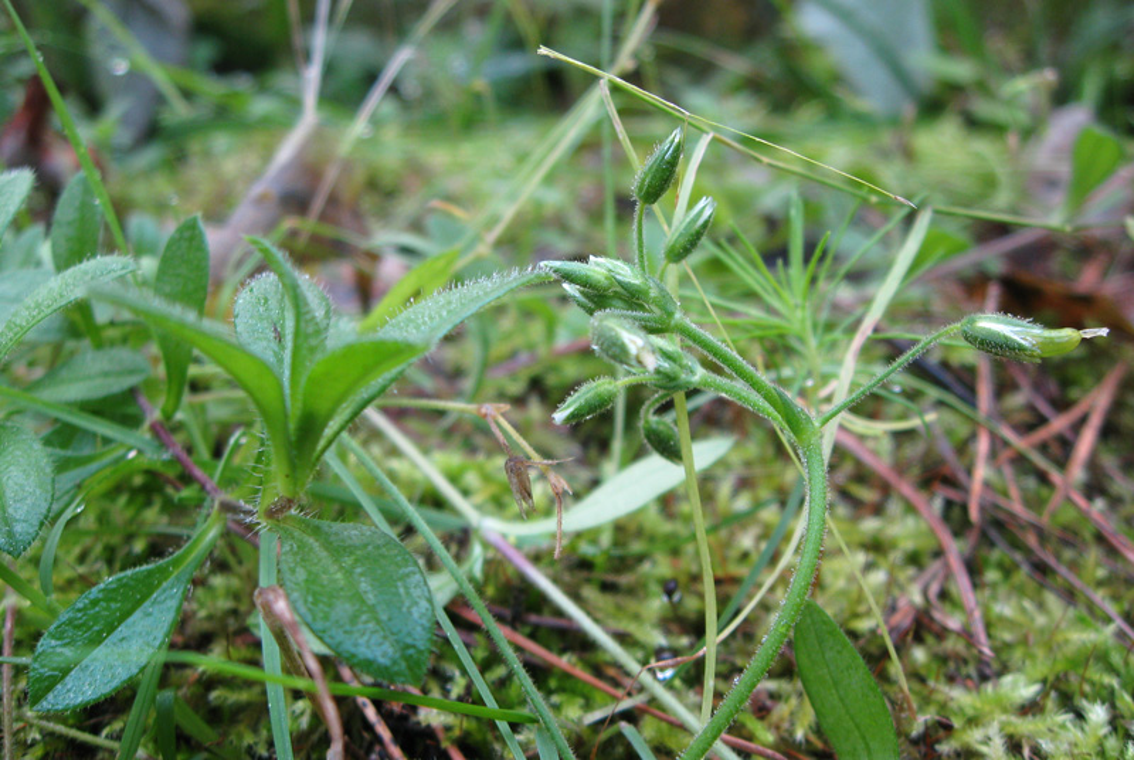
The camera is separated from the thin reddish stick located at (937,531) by 8 cm.
